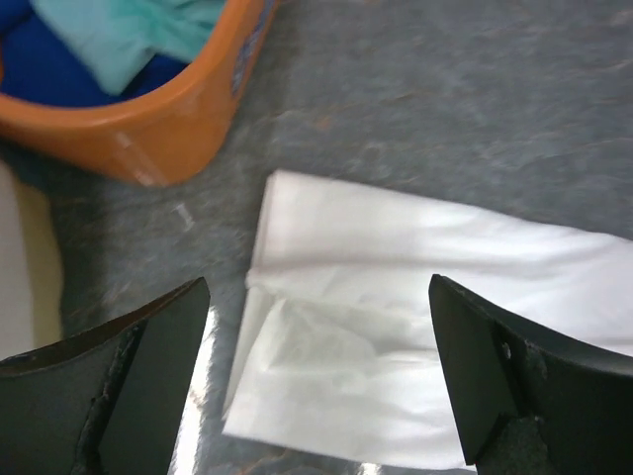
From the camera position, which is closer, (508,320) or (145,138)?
(508,320)

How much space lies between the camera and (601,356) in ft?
0.24

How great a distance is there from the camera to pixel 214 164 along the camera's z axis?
0.35 metres

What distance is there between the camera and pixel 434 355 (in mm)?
352

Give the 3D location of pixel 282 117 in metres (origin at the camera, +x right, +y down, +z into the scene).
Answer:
(-0.038, -0.116, 0.370)

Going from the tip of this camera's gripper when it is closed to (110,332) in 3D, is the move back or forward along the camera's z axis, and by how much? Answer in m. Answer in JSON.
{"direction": "back", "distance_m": 0.057}

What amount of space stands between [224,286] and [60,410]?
0.27 m

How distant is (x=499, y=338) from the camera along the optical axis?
91mm

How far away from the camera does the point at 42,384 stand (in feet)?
0.20

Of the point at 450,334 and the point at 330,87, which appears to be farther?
the point at 330,87

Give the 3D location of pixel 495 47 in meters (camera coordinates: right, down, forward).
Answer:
(0.192, -0.212, 0.426)

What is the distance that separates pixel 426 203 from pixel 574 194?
17.0 centimetres

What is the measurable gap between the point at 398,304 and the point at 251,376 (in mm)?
144

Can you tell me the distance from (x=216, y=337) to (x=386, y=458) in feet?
0.59

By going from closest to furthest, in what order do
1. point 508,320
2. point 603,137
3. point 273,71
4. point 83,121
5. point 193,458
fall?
1. point 508,320
2. point 83,121
3. point 193,458
4. point 273,71
5. point 603,137

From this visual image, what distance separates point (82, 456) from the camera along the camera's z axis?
7.3cm

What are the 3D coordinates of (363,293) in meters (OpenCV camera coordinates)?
(0.038, 0.049, 0.353)

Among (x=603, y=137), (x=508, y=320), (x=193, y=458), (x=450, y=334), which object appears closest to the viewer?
(x=508, y=320)

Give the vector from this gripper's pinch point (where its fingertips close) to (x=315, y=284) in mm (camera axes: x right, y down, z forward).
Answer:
(-5, 22, 198)

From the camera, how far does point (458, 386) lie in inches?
4.67

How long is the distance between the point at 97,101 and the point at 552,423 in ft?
1.12

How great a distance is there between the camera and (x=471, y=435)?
4.31 inches

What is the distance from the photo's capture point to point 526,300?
14.88 inches

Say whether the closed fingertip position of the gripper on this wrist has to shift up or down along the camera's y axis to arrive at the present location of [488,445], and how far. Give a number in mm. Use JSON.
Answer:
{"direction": "down", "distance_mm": 34}

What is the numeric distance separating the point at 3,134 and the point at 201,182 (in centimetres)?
14.0

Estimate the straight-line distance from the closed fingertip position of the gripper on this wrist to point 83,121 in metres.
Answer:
0.13

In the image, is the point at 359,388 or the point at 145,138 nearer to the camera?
the point at 145,138
